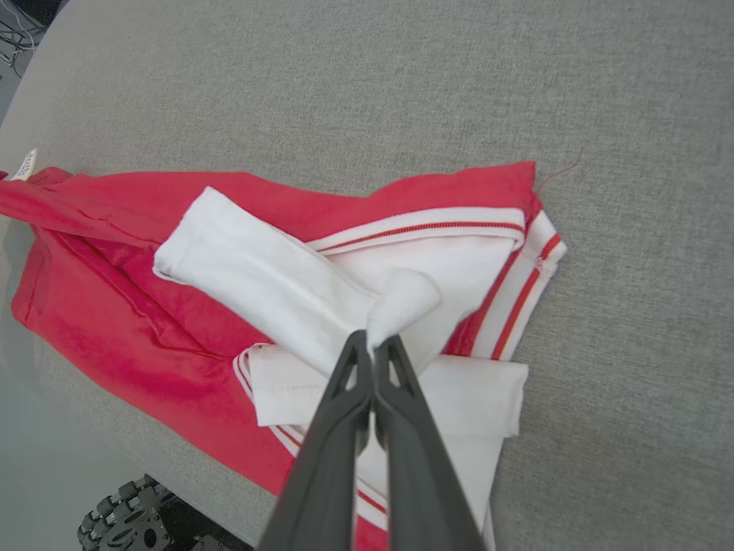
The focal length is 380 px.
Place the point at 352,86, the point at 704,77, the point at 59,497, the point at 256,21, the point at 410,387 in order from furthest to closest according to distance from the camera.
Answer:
the point at 59,497 > the point at 256,21 > the point at 352,86 > the point at 704,77 > the point at 410,387

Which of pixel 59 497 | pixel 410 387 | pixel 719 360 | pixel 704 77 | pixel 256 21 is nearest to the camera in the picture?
pixel 410 387

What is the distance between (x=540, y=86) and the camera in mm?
174

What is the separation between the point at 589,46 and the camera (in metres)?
0.171

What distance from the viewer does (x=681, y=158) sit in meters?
0.146

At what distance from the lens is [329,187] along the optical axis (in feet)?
0.680

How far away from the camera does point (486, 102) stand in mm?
183

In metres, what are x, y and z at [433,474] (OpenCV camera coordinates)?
(0.011, 0.032, 0.058)

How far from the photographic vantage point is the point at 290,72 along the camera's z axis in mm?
246

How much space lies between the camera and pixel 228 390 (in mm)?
198

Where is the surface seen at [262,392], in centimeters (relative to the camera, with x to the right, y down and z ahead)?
(-4.6, 5.1, 16.2)

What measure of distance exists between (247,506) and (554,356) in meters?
0.181

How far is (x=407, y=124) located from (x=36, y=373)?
0.377 m

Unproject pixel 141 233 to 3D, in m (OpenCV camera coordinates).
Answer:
(-0.138, -0.025, 0.232)

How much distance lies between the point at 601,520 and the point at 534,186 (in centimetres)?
13.4

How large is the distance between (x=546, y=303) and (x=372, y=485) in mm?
107

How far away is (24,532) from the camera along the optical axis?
3.330ft

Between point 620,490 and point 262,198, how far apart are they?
21.2 centimetres

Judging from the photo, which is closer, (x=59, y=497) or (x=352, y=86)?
(x=352, y=86)

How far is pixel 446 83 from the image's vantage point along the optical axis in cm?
19.5

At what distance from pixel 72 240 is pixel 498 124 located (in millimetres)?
294

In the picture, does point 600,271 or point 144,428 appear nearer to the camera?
point 600,271
